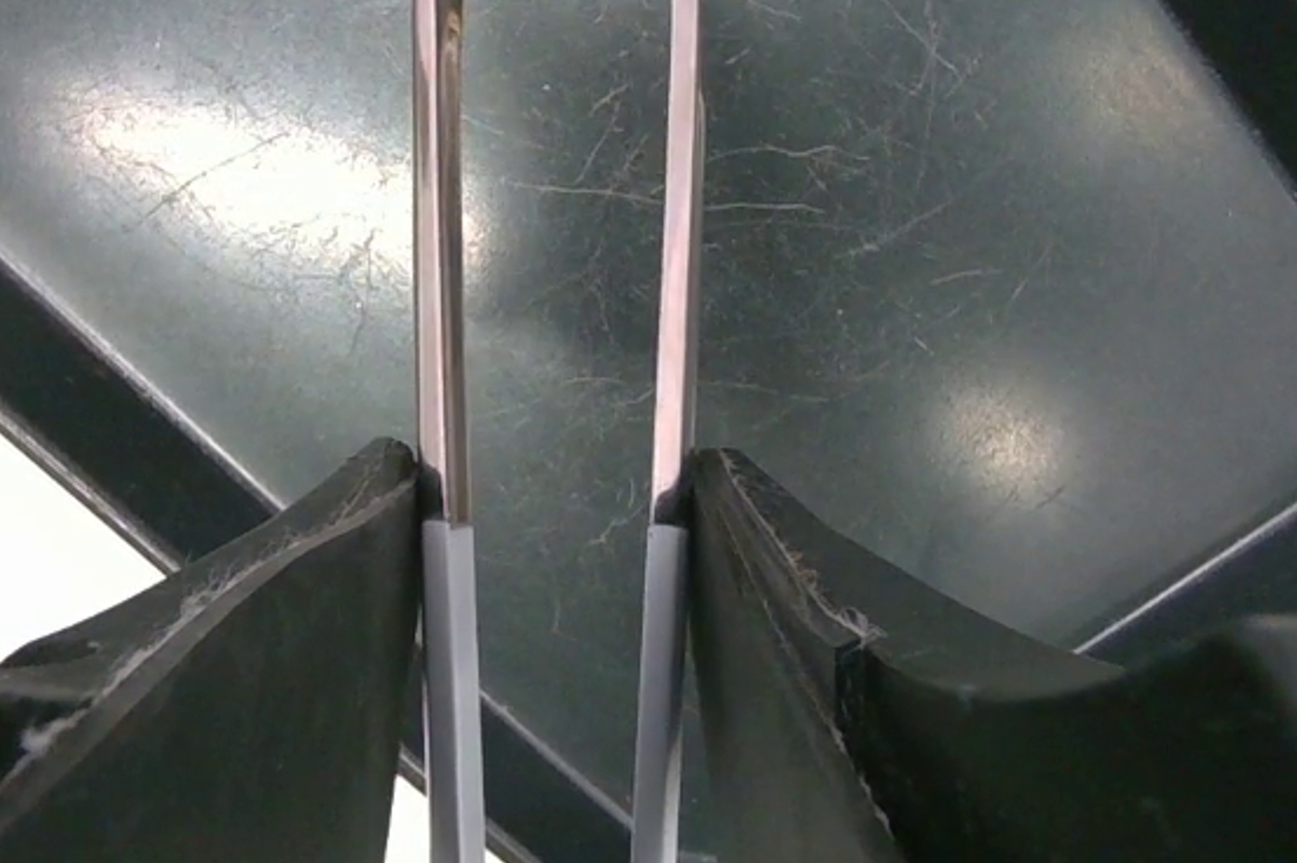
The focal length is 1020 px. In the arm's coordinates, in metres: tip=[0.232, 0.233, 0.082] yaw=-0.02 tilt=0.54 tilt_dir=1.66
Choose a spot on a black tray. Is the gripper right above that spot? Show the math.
Black tray: pixel (1136, 336)
Where the gripper would land: (579, 310)
Gap right in the picture: about 0.119 m
Gap up in the picture: about -0.004 m
Picture right, in the arm's axes = (cos(yaw), sin(yaw)) = (cos(-0.02), sin(-0.02)) = (1.000, -0.020)
Picture up, in the arm's axes = (-sin(yaw), cos(yaw)) = (0.020, 1.000)
Move = gap right * picture right + gap up * picture up = 0.119 * (1.000, -0.020) + (-0.004) * (0.020, 1.000) = (0.119, -0.006) m
New position = tip + move = (0.232, 0.233) + (0.119, -0.006) = (0.351, 0.227) m
Distance to move = sqrt(0.119^2 + (-0.006)^2) = 0.119 m
Lined up (within 0.02 m)? 0.119 >= 0.02, so no
